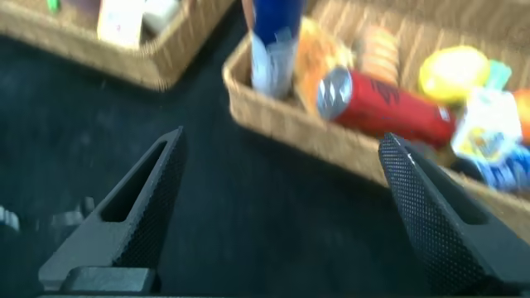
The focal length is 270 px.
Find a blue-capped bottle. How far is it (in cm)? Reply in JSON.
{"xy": [277, 12], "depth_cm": 24.2}
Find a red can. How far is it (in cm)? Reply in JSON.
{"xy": [361, 103], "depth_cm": 24.1}
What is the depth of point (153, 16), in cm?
37.2
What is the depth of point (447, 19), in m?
0.41
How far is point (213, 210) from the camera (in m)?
0.30
